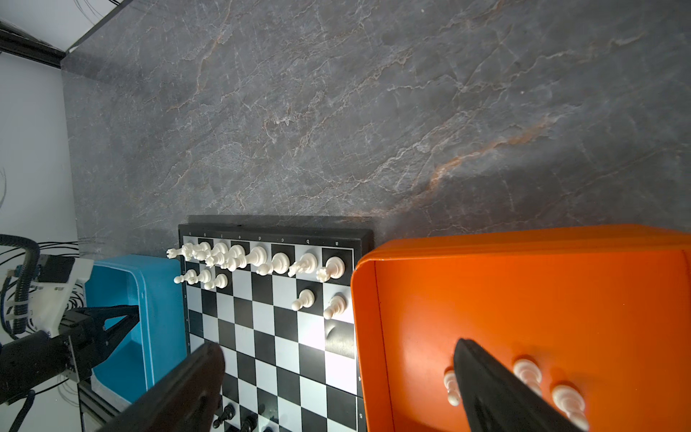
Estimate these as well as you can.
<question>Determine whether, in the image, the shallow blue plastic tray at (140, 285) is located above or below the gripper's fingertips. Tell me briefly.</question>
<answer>In the image, the shallow blue plastic tray at (140, 285) is above the gripper's fingertips.</answer>
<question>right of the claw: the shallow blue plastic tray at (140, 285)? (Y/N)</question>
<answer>N</answer>
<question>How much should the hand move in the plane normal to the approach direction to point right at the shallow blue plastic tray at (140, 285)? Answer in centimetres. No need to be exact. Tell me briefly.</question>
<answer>You'd move 25cm to the left and 13cm down.</answer>
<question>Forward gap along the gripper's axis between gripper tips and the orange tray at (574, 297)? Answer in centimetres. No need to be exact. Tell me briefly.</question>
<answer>5cm in the pointing direction.</answer>
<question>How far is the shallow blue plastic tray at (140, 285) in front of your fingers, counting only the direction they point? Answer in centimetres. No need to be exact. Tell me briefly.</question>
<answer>18cm in the pointing direction.</answer>
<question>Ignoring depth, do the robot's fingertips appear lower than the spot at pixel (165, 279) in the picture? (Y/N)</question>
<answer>Y.</answer>
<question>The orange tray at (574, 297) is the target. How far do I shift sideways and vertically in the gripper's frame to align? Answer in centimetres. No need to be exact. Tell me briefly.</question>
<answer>It's 16cm to the right and 3cm down.</answer>
